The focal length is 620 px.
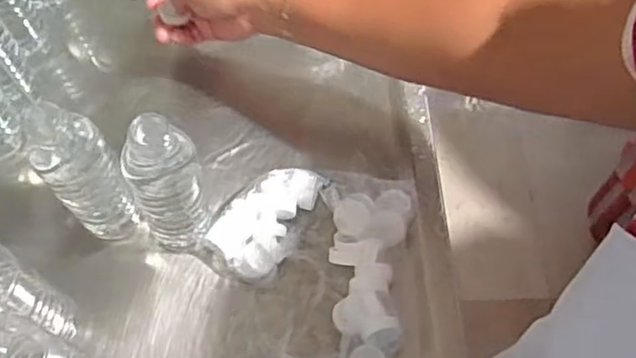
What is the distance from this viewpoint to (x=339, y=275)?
1.838 ft

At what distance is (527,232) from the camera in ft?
5.010

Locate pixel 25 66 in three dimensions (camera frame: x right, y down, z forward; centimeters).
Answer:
(-31.4, -12.1, 65.4)

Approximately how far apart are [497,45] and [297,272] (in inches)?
10.22

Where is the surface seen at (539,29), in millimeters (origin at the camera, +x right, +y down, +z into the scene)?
(142, -96, 400)

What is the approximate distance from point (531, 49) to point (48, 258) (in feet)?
1.499

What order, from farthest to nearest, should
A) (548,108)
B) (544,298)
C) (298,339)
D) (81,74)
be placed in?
(544,298) > (81,74) > (298,339) > (548,108)

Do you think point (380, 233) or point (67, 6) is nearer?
point (380, 233)

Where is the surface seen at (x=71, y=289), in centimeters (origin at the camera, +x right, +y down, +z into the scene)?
(-22.4, 10.0, 56.6)

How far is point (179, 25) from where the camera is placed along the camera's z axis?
0.603 m

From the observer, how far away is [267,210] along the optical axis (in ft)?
1.848

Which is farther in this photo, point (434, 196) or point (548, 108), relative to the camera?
point (434, 196)

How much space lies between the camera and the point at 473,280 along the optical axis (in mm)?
1480

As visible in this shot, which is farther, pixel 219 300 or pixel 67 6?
pixel 67 6

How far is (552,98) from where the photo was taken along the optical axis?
423mm

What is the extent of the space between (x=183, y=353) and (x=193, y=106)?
0.811 feet

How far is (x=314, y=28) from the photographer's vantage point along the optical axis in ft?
1.745

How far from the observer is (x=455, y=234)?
4.955 feet

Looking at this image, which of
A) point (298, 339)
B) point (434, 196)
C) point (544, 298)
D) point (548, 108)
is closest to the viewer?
point (548, 108)

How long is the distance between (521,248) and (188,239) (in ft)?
3.726

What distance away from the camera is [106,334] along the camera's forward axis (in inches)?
21.64

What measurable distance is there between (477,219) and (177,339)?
110.8 cm

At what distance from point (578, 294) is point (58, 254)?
0.451 m
